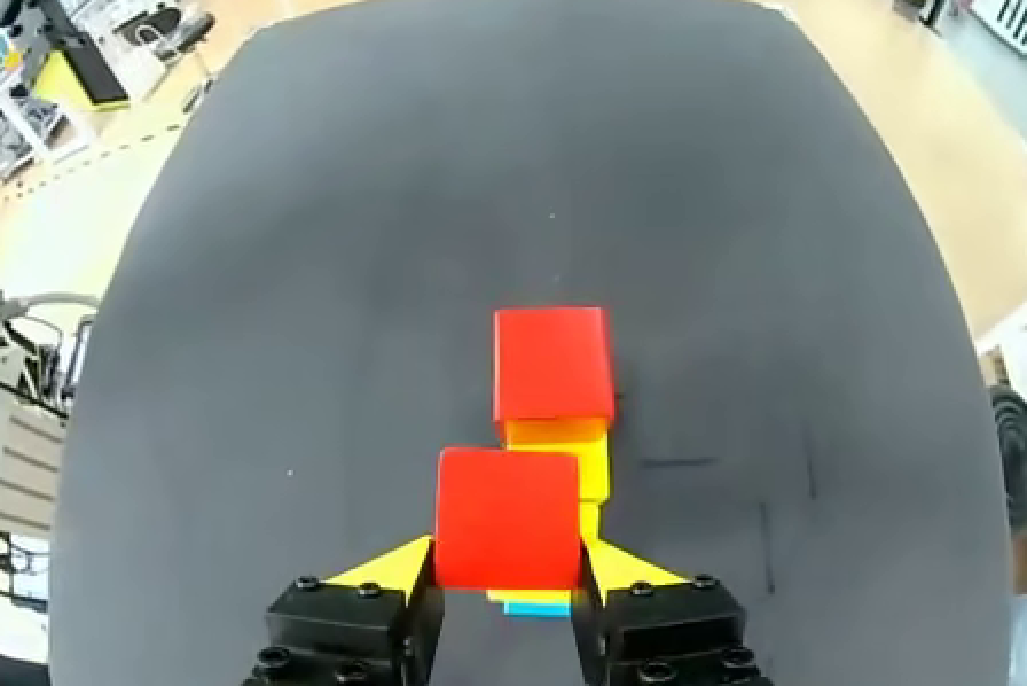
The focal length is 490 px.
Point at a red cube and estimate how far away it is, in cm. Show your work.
Location: (507, 517)
Edge pixels: (437, 521), (579, 529)
Size in the image = sqrt((579 - 437)^2 + (529 - 521)^2) = 142 px
Physical size ≈ 2.9 cm
Depth = focal length * physical size / size in the image = 490 * 2.9 / 142 = 10.0 cm
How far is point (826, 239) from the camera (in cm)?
27.4
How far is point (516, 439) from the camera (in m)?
0.135
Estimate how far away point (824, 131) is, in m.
0.317
